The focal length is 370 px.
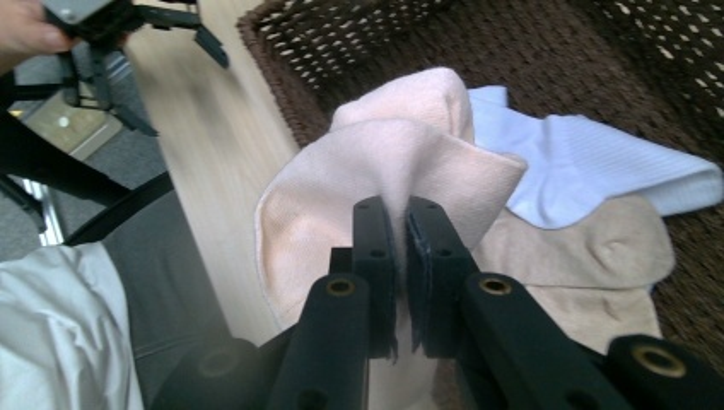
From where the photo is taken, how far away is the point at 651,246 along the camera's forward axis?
235mm

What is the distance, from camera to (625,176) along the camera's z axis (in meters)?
0.253

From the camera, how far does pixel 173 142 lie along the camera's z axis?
0.396 m

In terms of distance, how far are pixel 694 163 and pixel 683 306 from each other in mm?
97

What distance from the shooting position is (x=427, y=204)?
99mm

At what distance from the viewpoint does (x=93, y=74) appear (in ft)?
1.003

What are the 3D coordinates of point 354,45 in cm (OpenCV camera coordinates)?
(-0.6, -13.7, 31.8)

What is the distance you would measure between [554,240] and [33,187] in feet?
5.669

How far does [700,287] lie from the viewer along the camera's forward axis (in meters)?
0.249

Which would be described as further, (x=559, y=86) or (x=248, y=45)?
(x=559, y=86)

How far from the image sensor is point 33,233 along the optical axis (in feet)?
4.331

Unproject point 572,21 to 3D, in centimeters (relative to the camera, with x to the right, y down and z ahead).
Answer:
(17.7, -15.3, 30.8)

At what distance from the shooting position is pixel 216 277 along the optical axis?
35.0 centimetres

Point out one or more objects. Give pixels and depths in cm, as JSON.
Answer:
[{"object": "tan sock", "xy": [589, 257], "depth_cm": 24.6}, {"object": "pale pink sock", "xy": [385, 163], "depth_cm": 9.6}, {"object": "white sock", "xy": [598, 166], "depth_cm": 26.2}]

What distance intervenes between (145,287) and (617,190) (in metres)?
0.491

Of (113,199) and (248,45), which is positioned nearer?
(248,45)

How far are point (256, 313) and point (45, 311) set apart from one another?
9.65 inches

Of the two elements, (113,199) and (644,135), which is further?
(113,199)
